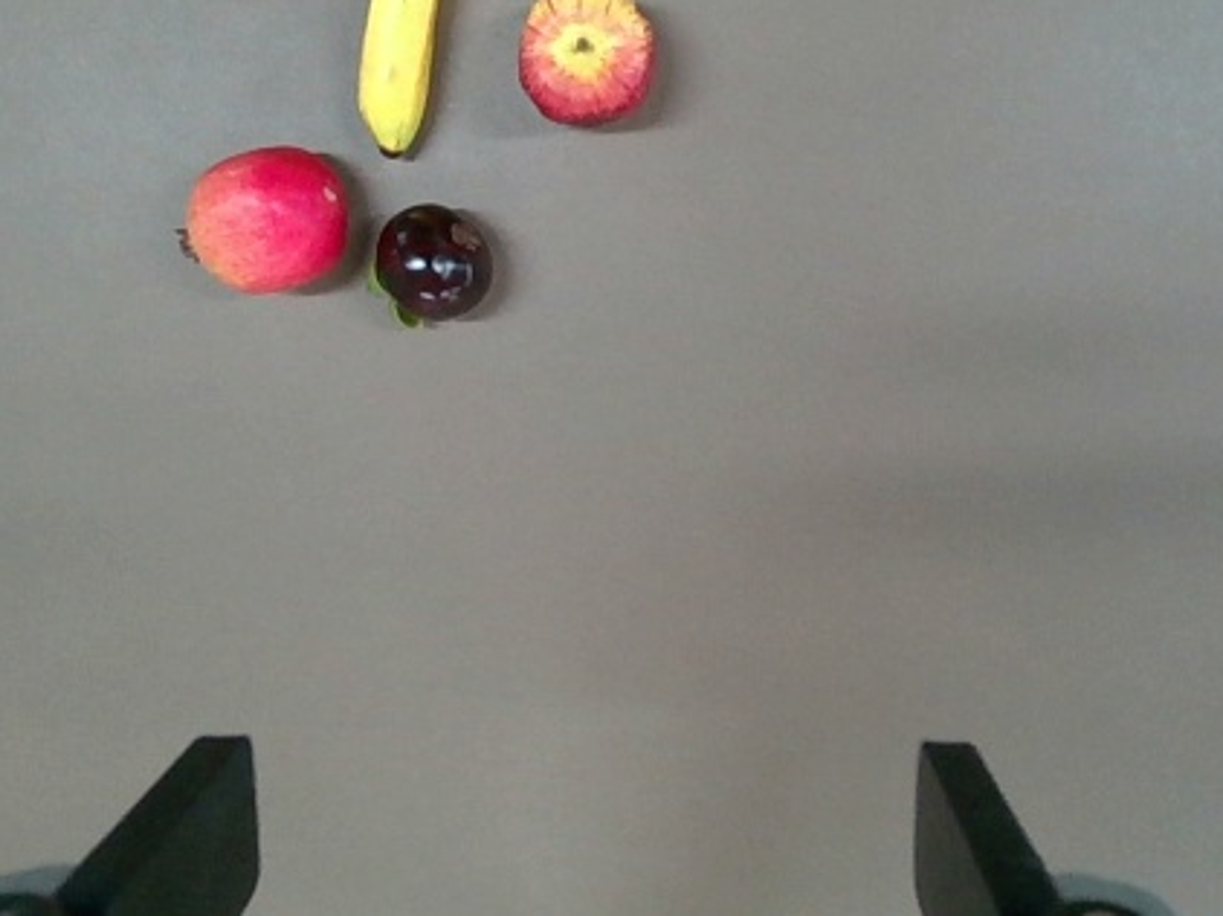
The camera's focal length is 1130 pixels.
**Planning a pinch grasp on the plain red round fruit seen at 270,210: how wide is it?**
0.078 m

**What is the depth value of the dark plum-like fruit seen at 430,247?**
0.567 m

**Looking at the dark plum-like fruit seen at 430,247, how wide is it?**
0.058 m

